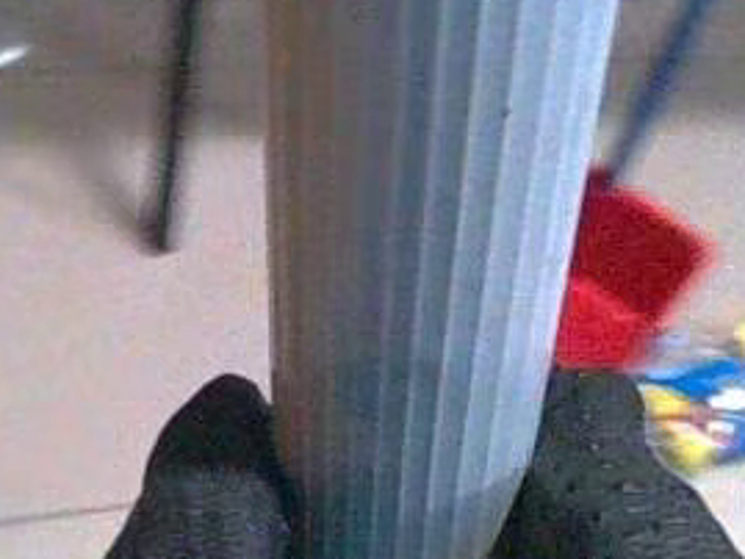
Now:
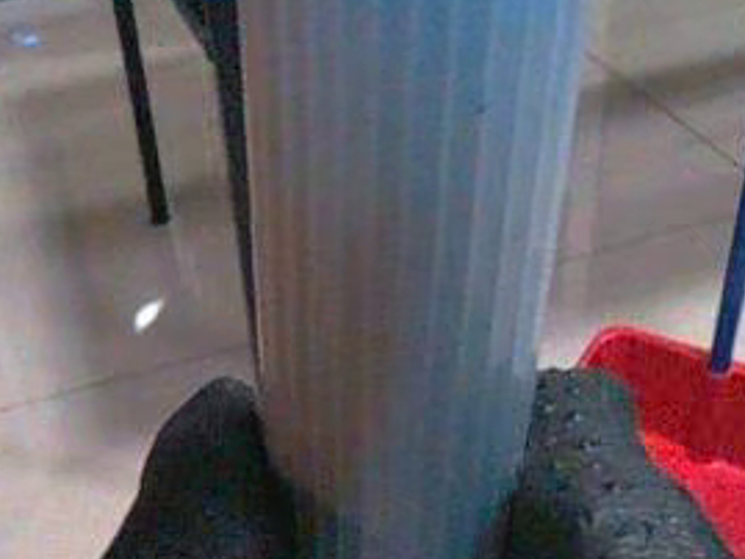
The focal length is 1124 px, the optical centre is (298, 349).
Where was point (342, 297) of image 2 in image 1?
moved
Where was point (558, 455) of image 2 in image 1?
on the gripper
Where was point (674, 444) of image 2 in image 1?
hidden
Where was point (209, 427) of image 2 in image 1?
on the gripper
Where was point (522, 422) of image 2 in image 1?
on the gripper
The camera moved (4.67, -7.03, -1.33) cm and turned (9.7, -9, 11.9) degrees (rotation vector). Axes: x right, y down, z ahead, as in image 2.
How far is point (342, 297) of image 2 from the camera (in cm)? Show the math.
In image 1: it moved, so can't triangulate
Depth ≈ 7.1 cm
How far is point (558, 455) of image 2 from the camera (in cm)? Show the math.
In image 1: it moves with the camera, so can't triangulate
Depth ≈ 8.2 cm
